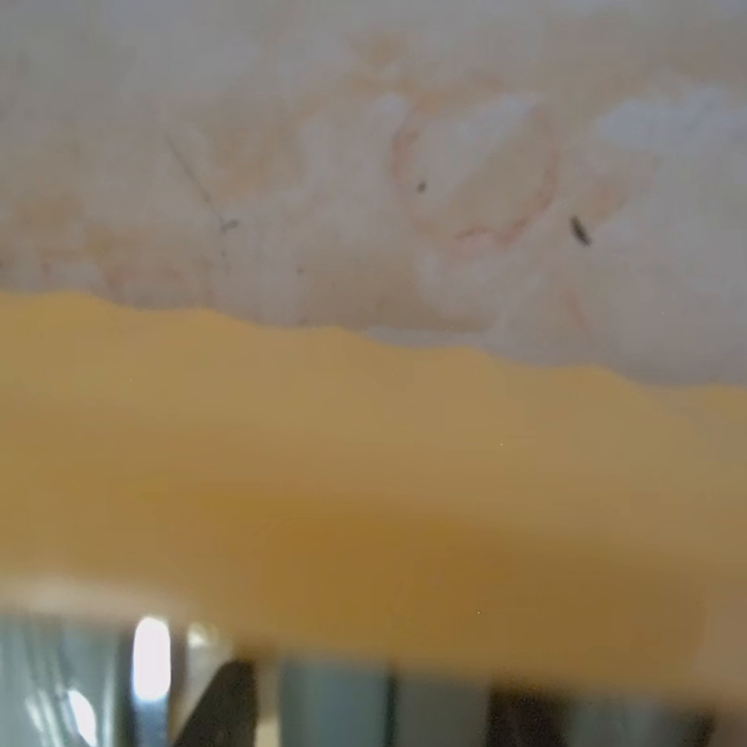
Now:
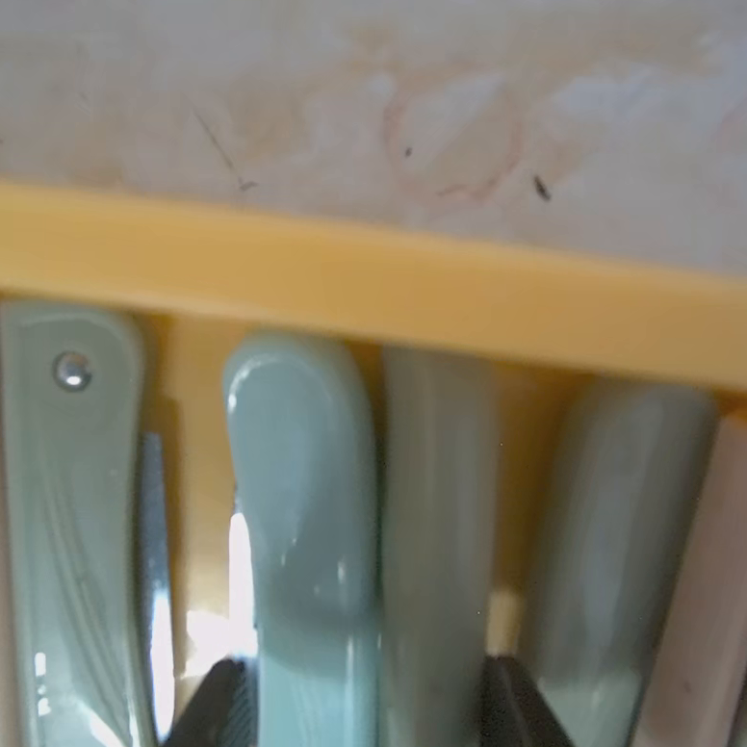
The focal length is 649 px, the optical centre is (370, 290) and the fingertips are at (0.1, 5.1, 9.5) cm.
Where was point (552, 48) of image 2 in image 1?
[595, 64]
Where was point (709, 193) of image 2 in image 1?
out of view
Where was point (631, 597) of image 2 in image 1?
out of view
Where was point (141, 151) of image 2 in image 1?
[100, 184]
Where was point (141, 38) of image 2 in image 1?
[98, 47]
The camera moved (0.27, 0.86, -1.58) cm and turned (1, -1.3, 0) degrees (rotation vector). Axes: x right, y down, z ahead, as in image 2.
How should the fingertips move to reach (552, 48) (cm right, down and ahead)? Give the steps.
Same point in image 1: (595, 64)
Lens distortion: small
Without the rotation = (595, 64) rotated by (-1, 1.3, 0) degrees = (610, 75)
Shift in x = 610 - 552 = 58 px
Pixels from centre = 610 - 370 = 240 px
Depth = (focal length * move right - pixels from centre * move ahead) / shift = (649 * 0.27 - 240 * (-1.58)) / 58 = (175.23 - (-379.2)) / 58 = 554.43 / 58 = 9.6 cm
Right of the camera ~ 2.7 cm
Down from the camera ~ -3.3 cm
Offset = (right, down, depth) - fingertips = (2.7, -3.3, 9.6) - (0.1, 5.1, 9.5) = (2.6, -8.4, 0.1) cm
Between the fingers? no
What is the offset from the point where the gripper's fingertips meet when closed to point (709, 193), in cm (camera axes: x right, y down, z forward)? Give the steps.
Same point in image 1: out of view, so can't triangulate
Depth ~ 9.7 cm
Right of the camera = (x - centre x) * depth / focal length = (709 - 370) * 9.7 / 649 = 5.1 cm
Down from the camera = (y - centre y) * depth / focal length = (193 - 290) * 9.7 / 649 = -1.4 cm
Offset = (right, down, depth) - fingertips = (5.1, -1.4, 9.7) - (0.1, 5.1, 9.5) = (5.0, -6.5, 0.2) cm
Between the fingers? no
